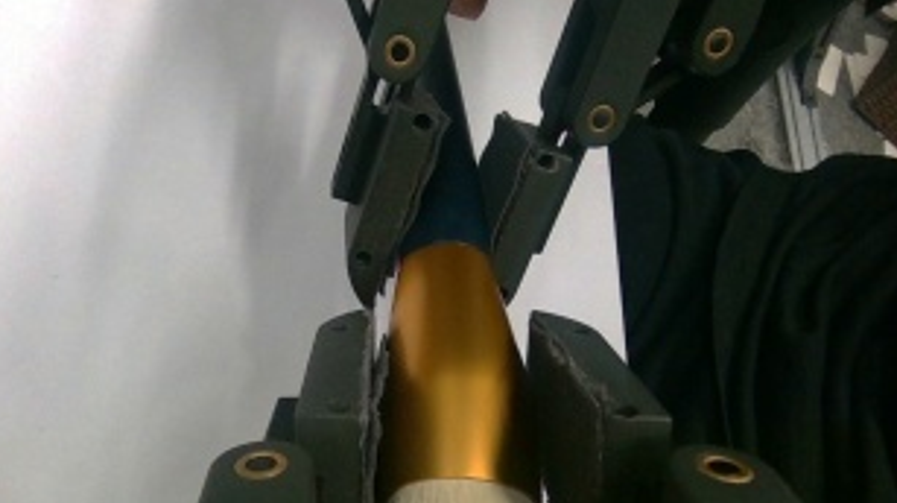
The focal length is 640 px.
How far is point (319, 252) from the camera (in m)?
0.172
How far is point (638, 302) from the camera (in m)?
0.325
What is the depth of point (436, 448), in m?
0.074
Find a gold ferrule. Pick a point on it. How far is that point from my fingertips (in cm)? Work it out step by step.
Where the fingertips would meet: at (451, 367), depth ≈ 11.4 cm
Gold ferrule: at (454, 434), depth ≈ 7.5 cm
Ahead = object depth − fingertip depth = 7.5 − 11.4 = -3.9 cm
Right of the fingertips ≈ -0.3 cm
Down from the fingertips ≈ 0.5 cm
Distance = √(ahead² + right² + down²) = √((-3.9)² + (-0.3)² + 0.5²) = 3.9 cm
